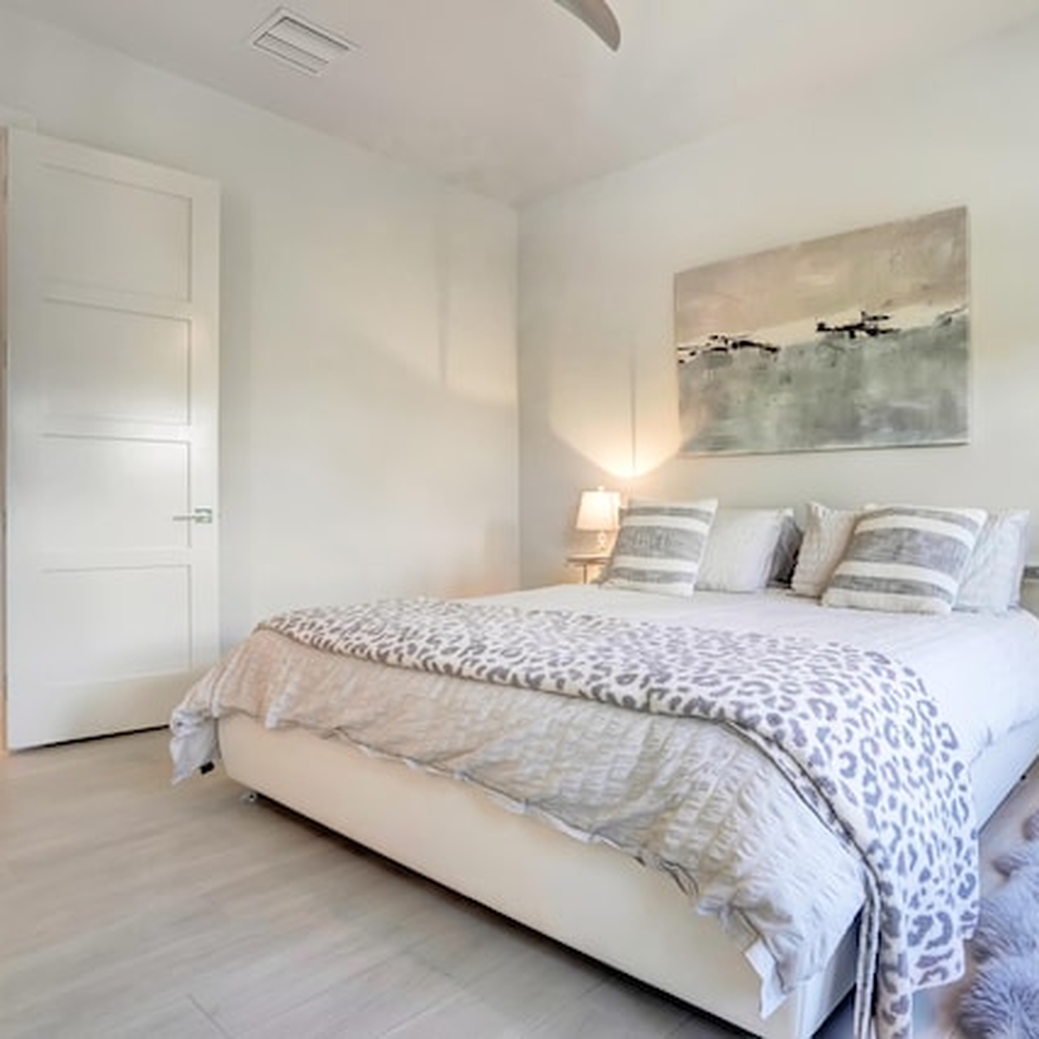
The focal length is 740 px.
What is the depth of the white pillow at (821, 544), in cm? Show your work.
Edges: (835, 508), (814, 598)
Real size ≈ 38.4 cm
Size in pixels = √((835 - 814)² + (598 - 508)²) = 92 px
Depth = focal length · real size / size in pixels = 740 · 38.4 / 92 = 308.9 cm
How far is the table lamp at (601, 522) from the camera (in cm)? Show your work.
Edges: (609, 490), (596, 553)
Real size ≈ 35.3 cm
Size in pixels = √((609 - 596)² + (553 - 490)²) = 64 px
Depth = focal length · real size / size in pixels = 740 · 35.3 / 64 = 408.2 cm
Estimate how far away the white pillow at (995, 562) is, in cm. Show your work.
Edges: (1001, 512), (985, 612)
Real size ≈ 37.3 cm
Size in pixels = √((1001 - 985)² + (612 - 512)²) = 101 px
Depth = focal length · real size / size in pixels = 740 · 37.3 / 101 = 273.3 cm
